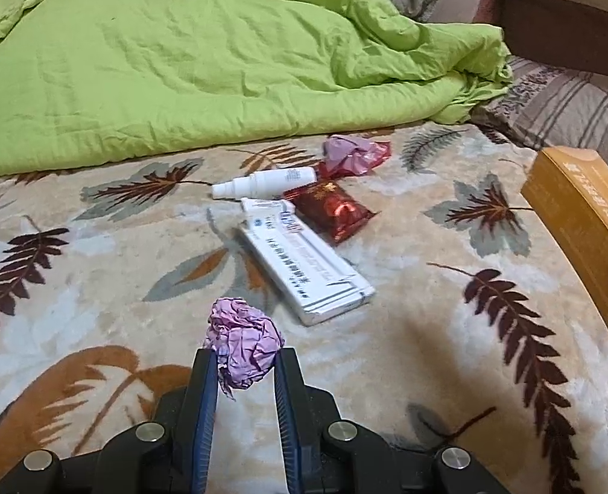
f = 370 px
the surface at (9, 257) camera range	0.249 m
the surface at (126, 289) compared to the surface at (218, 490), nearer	the surface at (218, 490)
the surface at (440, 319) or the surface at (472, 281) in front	the surface at (440, 319)
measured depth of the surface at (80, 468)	0.059 m
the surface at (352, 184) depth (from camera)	0.370 m
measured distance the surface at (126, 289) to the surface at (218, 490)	0.161 m
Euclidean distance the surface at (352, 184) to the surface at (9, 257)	0.335 m
